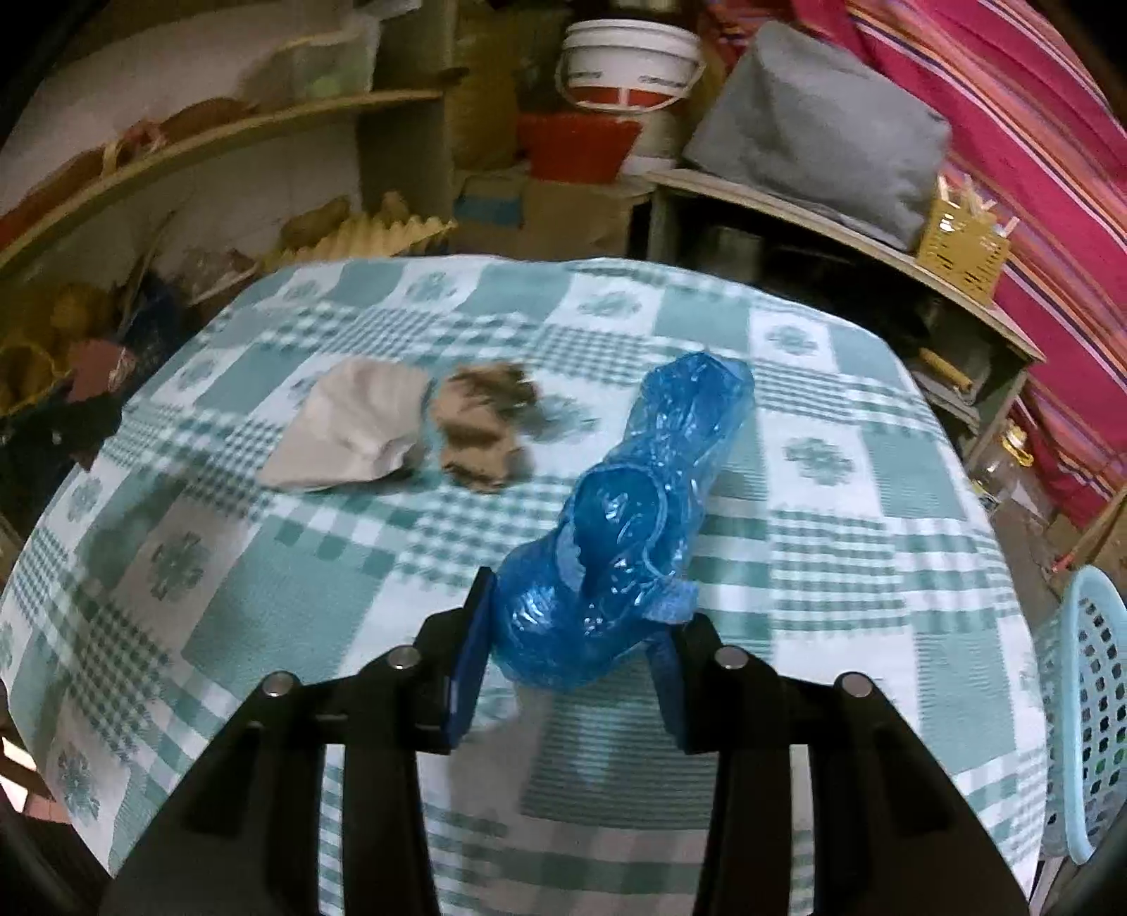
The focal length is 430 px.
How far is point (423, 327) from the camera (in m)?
0.313
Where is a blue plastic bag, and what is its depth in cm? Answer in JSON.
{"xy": [634, 536], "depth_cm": 9.3}
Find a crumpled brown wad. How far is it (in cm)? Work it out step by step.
Pixel: (483, 437)
Endpoints: (483, 365), (483, 492)
Size in pixels = 492 - 365 = 127 px
Physical size ≈ 6.3 cm
Distance from the camera = focal length × physical size / size in pixels = 430 × 6.3 / 127 = 21.3 cm
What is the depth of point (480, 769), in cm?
11.7
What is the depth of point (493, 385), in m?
0.213
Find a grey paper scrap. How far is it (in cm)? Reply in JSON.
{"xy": [353, 437], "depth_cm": 19.4}
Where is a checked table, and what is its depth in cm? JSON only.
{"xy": [846, 494], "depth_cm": 21.0}
